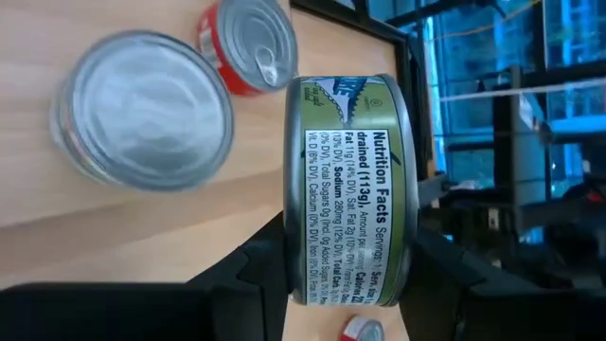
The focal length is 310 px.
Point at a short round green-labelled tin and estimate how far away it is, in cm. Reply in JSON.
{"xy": [349, 190], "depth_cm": 7.1}
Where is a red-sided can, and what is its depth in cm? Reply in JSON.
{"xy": [248, 43], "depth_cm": 23.9}
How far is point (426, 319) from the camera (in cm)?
7.1
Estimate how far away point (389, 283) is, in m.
0.080
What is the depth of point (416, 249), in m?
0.077
